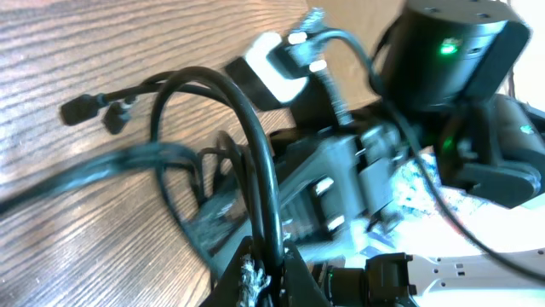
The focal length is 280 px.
- distance camera the small black plug at [80, 109]
Round it.
- about 21 cm
